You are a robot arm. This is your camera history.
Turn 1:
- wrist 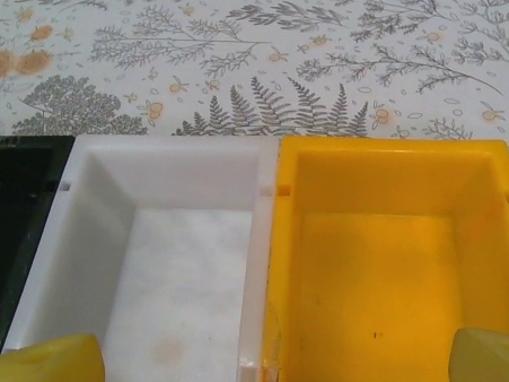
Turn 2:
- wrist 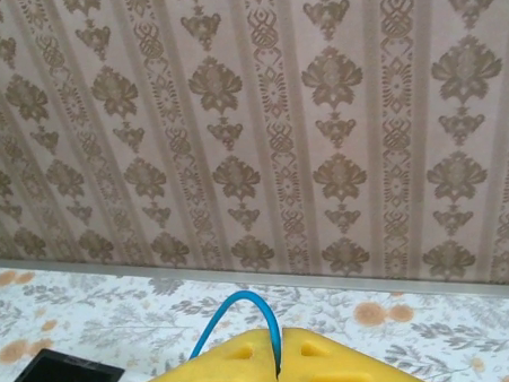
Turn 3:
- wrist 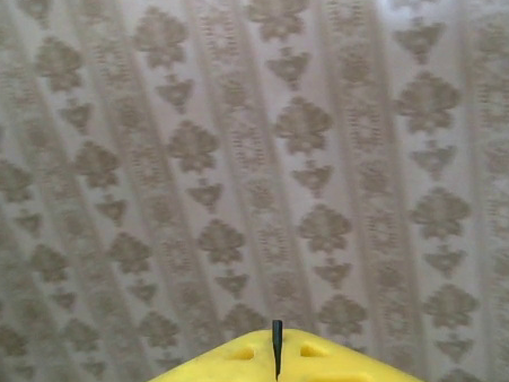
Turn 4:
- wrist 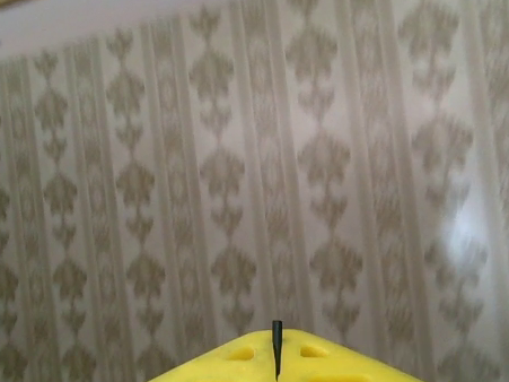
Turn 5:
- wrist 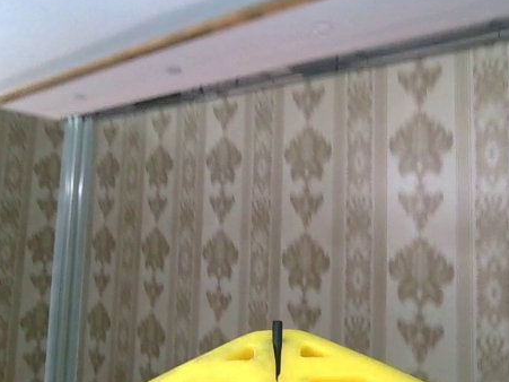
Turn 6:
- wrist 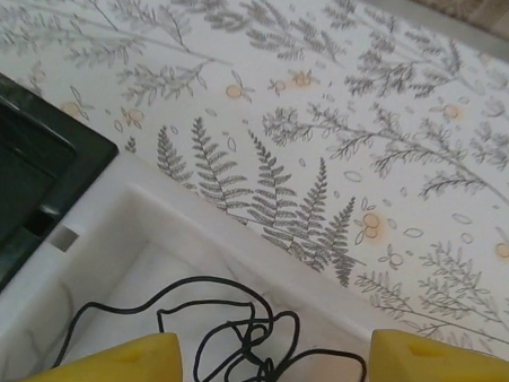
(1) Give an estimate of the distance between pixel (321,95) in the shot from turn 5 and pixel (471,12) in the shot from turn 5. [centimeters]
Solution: 240.0 cm
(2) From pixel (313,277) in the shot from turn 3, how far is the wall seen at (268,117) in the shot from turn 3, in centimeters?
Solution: 22.3 cm
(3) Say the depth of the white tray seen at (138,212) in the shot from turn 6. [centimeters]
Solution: 16.7 cm
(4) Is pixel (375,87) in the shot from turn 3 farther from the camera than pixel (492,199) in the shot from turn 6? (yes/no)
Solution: yes
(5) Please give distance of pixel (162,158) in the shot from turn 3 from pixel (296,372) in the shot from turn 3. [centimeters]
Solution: 52.0 cm
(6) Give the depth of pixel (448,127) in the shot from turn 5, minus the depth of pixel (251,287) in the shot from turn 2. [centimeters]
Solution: -20.9 cm
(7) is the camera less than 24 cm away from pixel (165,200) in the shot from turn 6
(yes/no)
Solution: yes
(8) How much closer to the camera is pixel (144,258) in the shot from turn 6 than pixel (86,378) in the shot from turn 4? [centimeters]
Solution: 48.8 cm
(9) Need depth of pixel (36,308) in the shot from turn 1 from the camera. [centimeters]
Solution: 21.7 cm
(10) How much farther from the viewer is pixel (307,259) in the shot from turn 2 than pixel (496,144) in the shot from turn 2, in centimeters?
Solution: 17.6 cm
